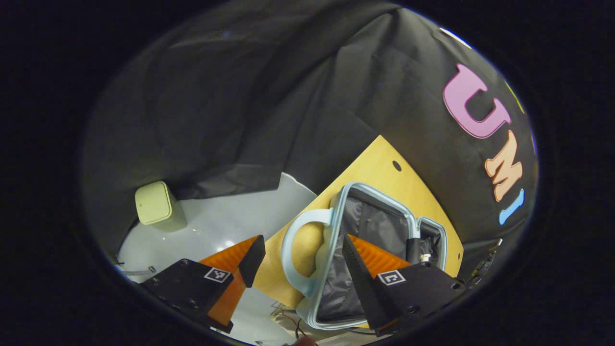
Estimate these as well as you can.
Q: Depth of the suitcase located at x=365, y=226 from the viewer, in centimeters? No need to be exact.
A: Roughly 25 cm.
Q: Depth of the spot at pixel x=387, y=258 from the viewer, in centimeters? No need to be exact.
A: Roughly 9 cm.
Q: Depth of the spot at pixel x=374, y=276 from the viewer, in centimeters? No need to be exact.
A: Roughly 7 cm.
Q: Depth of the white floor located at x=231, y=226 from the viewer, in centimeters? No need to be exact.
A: Roughly 77 cm.
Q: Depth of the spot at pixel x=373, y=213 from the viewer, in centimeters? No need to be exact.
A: Roughly 27 cm.
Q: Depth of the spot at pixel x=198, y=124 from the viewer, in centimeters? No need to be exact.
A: Roughly 37 cm.
